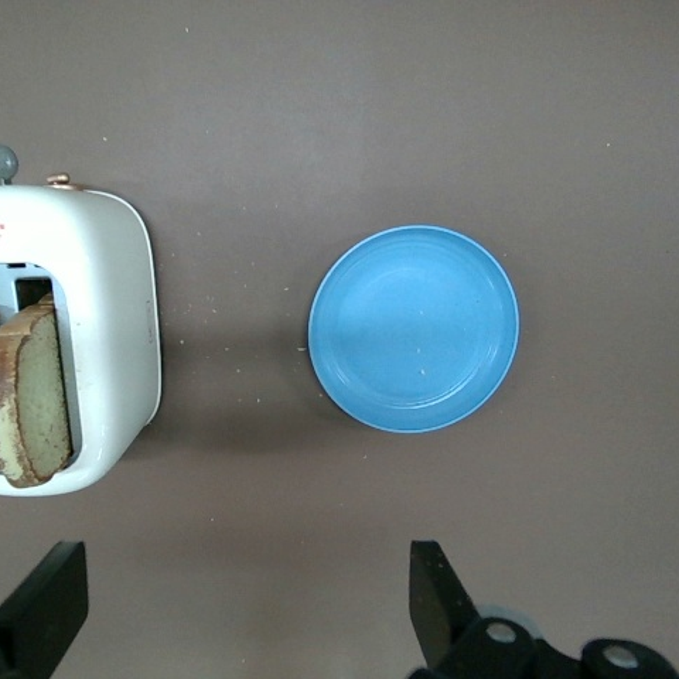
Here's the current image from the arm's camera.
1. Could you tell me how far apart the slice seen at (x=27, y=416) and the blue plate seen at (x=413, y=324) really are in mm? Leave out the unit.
351
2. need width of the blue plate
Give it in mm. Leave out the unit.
198
